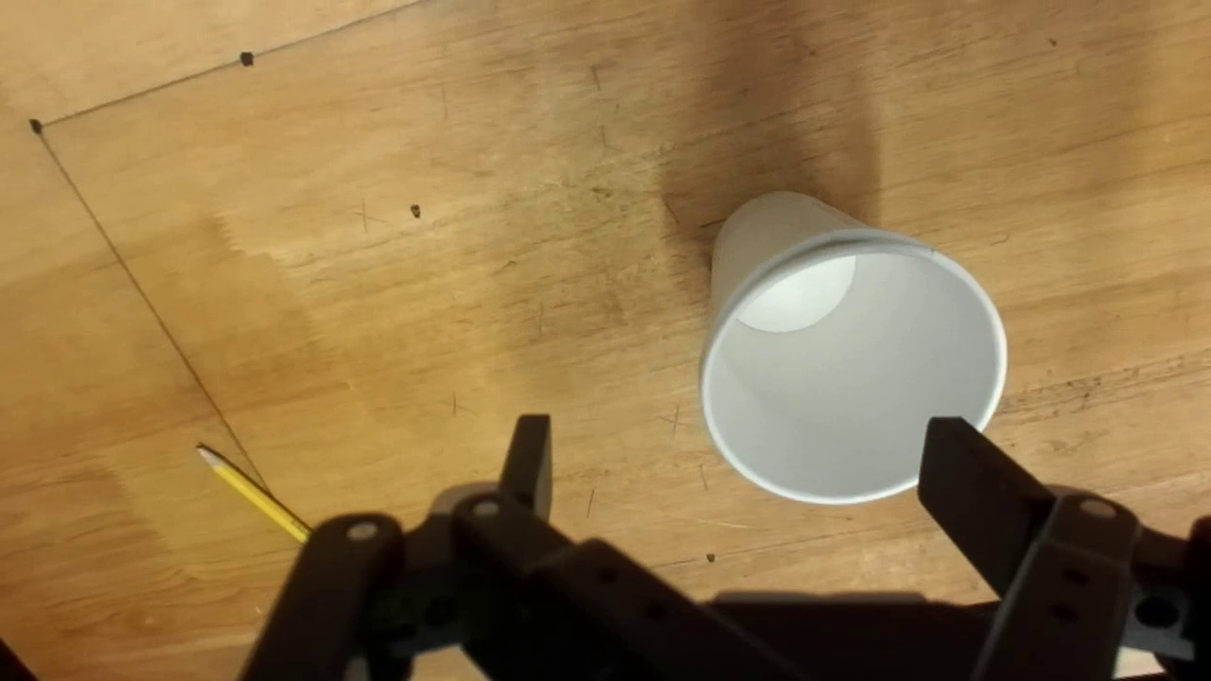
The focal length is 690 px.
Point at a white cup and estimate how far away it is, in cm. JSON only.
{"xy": [855, 341], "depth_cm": 28.0}
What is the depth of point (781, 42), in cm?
27.1
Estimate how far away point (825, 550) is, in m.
0.38
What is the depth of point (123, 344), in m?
0.34
